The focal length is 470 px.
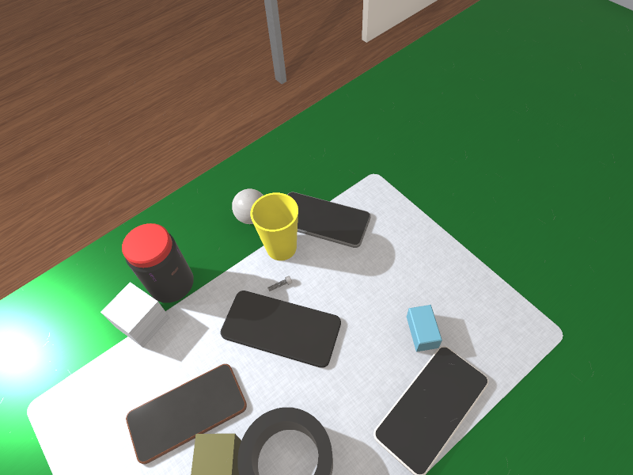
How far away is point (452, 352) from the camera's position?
0.636 meters

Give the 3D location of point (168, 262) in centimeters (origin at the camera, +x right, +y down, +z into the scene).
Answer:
(-19.6, 3.3, 62.8)

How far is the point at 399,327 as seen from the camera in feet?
2.191

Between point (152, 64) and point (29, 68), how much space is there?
2.097 ft

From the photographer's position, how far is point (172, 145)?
2085 mm

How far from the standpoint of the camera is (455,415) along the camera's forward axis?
59.2 cm

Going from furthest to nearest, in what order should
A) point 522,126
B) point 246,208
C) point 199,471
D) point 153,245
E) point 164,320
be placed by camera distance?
point 522,126 > point 246,208 > point 164,320 > point 153,245 > point 199,471

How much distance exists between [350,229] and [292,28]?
2084 mm

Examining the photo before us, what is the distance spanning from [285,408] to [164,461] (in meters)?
0.168

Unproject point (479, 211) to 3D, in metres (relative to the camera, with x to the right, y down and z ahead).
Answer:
(0.264, -0.042, 0.772)

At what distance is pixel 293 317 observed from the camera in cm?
67.5

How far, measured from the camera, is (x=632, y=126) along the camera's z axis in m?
0.860

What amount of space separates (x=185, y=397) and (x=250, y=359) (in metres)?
0.096

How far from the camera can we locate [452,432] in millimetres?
581

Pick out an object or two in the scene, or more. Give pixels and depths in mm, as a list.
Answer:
- block [423,328]: 632 mm
- cube [136,314]: 637 mm

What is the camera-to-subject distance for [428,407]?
59.9 centimetres

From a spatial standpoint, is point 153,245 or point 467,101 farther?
point 467,101

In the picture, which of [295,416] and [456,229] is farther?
[456,229]
